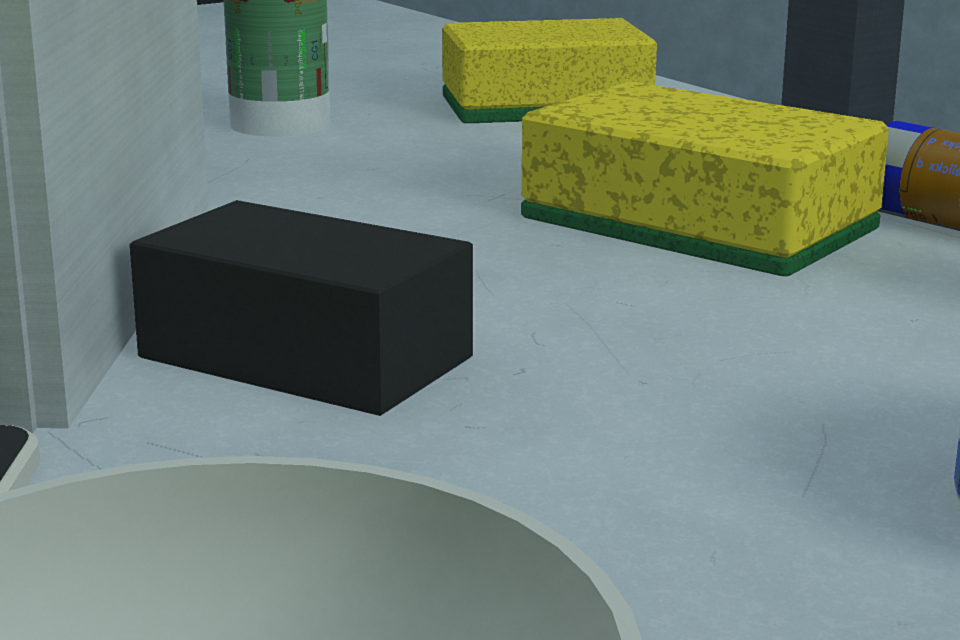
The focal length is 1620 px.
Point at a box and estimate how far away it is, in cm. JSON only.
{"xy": [304, 303], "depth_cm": 41.4}
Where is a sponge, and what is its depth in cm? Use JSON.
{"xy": [538, 64], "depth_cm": 70.3}
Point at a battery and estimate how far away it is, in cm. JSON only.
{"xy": [922, 174], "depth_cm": 55.4}
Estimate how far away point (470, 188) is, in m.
0.612
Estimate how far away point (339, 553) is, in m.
0.292
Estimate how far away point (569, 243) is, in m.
0.549
